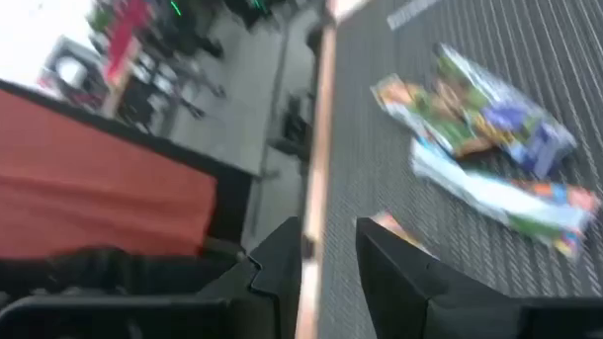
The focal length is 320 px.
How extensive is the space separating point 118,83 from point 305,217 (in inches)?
136.46

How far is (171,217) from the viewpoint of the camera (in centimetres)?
184.0

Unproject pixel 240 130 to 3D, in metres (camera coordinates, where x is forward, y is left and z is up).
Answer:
(2.904, 0.549, 0.347)

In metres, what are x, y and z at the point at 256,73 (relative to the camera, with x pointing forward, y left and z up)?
(3.116, 0.436, 0.926)

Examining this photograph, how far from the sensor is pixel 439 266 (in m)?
0.071

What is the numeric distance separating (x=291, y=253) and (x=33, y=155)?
6.164 ft

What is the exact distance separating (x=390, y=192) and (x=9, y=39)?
153.65 inches

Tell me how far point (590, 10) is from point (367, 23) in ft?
0.819

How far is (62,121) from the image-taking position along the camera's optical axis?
1626 mm

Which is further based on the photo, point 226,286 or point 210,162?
point 210,162

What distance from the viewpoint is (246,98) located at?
10.133 feet

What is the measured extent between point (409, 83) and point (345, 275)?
0.669ft

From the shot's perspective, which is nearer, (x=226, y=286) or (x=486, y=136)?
(x=226, y=286)

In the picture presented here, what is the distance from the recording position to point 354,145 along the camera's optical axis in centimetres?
36.3

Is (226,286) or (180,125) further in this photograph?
(180,125)

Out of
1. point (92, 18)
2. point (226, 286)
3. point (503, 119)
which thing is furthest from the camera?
point (92, 18)

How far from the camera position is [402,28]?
373mm

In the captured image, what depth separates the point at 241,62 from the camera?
355.7cm

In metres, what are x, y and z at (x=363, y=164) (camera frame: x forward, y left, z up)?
(0.342, -0.065, 0.005)

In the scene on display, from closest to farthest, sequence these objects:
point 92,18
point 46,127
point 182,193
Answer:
point 46,127, point 182,193, point 92,18

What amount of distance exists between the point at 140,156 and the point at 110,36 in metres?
2.192

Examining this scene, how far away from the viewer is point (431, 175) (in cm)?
26.1

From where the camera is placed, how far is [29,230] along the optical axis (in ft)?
4.422
